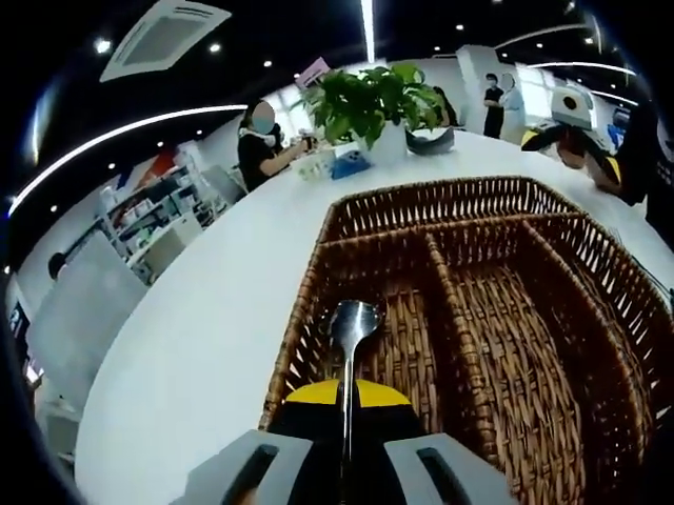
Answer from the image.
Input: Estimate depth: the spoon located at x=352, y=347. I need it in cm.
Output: The camera is 12.0 centimetres from the spoon located at x=352, y=347.
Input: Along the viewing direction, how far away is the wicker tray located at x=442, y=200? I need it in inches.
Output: Estimated at 8.7 inches.
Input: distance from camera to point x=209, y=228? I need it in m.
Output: I'd estimate 0.643 metres.
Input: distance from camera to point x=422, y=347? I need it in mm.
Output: Its depth is about 126 millimetres.
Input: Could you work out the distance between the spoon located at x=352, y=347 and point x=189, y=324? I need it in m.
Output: Estimated: 0.248 metres.
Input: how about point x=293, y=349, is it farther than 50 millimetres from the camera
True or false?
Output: true
